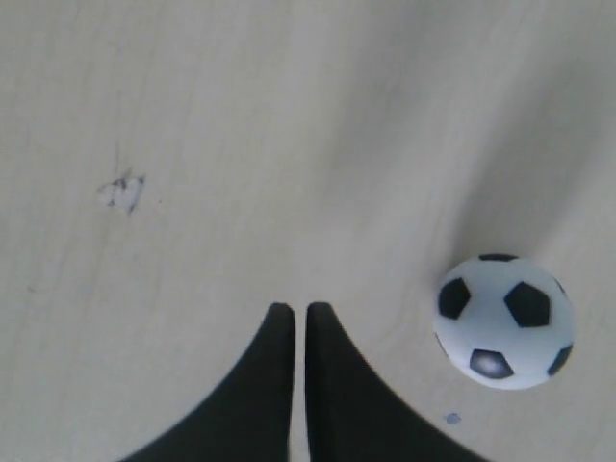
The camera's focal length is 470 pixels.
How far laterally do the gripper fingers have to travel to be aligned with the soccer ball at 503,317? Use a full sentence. The horizontal offset in the image from the tool tip to the soccer ball at 503,317 is 4.8 cm right.
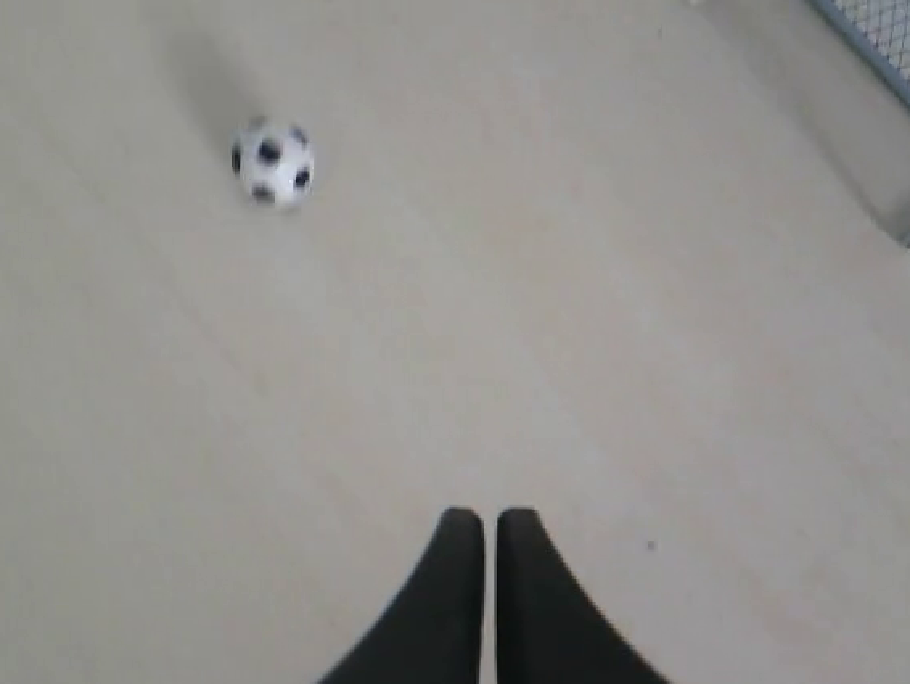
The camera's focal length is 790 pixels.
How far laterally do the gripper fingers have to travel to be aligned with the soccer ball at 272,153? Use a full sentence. The horizontal offset in the image from the tool tip to the soccer ball at 272,153 is 10.7 cm left.
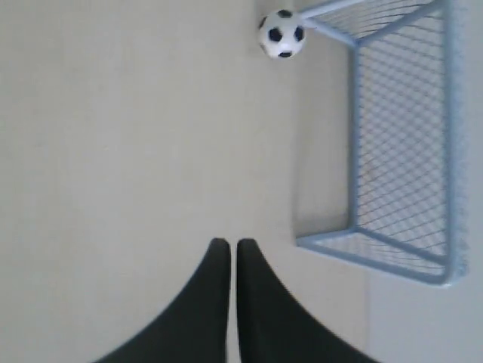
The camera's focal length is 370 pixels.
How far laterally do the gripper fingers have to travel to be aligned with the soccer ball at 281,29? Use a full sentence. The horizontal offset in the image from the tool tip to the soccer ball at 281,29 is 3.5 cm right.
